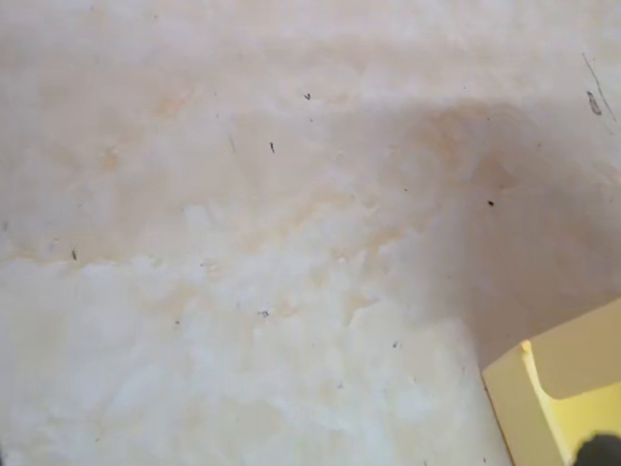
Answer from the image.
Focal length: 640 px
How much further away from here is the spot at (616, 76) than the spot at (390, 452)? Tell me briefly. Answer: Close to 0.210 metres.
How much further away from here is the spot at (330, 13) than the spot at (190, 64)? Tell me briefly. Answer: Close to 0.064 metres.
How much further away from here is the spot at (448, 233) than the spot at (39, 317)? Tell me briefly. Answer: Close to 0.114 metres.
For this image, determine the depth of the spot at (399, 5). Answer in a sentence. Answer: The camera is 0.483 metres from the spot at (399, 5).
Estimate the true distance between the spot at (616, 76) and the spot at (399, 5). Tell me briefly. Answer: roughly 0.218 metres
